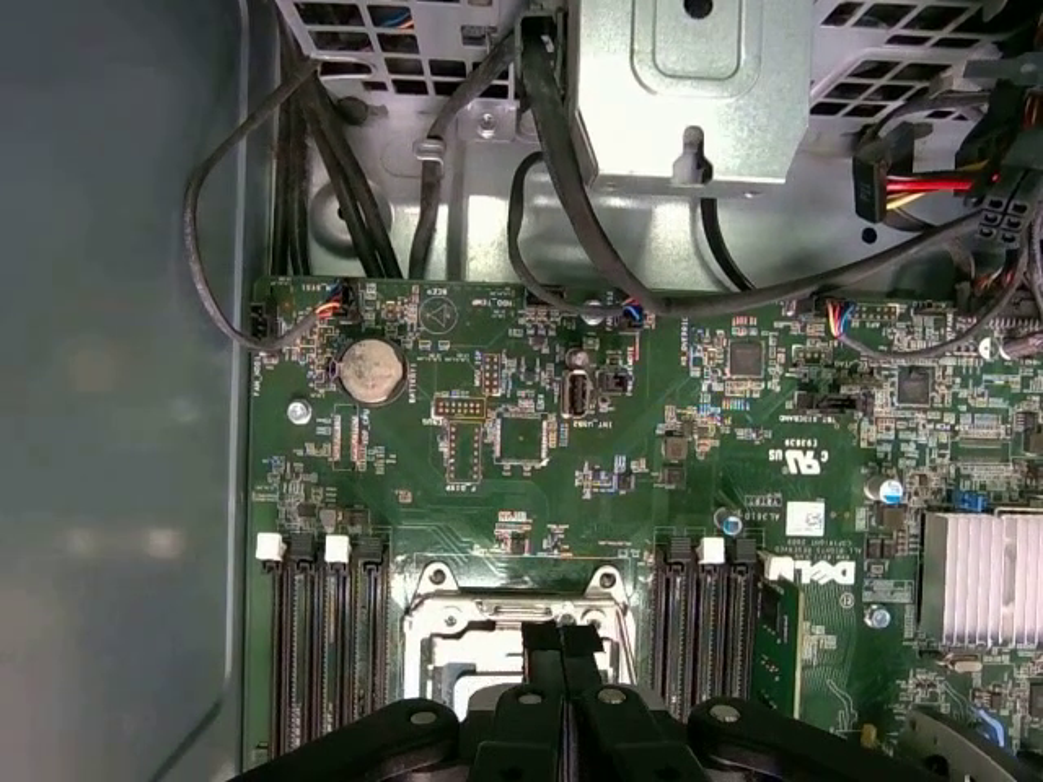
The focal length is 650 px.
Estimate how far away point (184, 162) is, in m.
0.167
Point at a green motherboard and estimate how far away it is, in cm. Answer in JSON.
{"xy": [483, 432], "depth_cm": 21.1}
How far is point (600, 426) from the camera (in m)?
0.213
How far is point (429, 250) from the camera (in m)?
0.225
